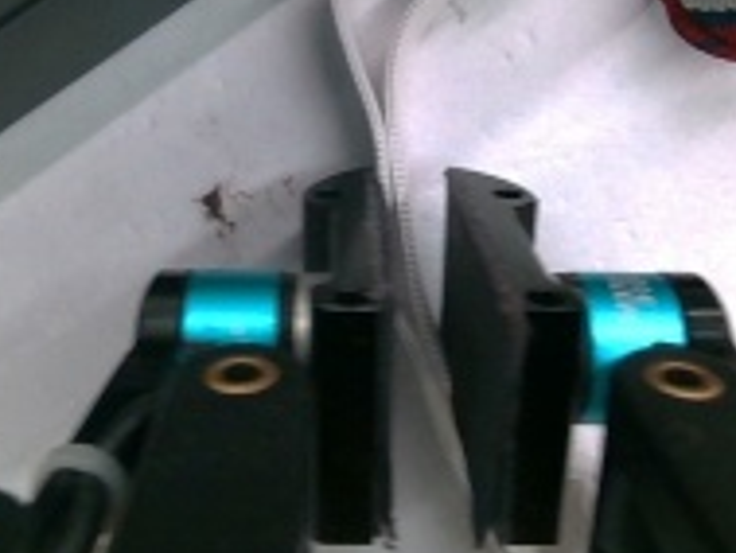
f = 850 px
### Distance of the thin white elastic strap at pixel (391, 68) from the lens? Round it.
11 centimetres

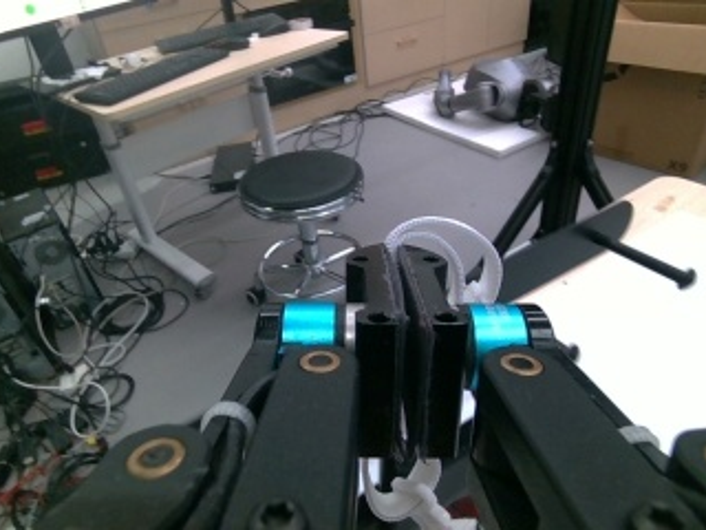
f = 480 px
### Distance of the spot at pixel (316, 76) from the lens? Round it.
267 centimetres

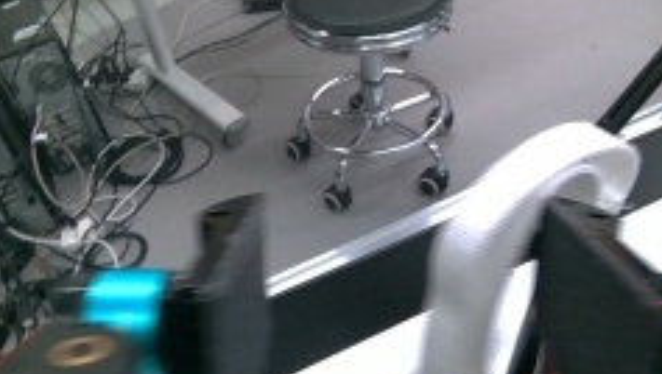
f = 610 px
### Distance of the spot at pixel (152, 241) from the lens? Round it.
137 centimetres

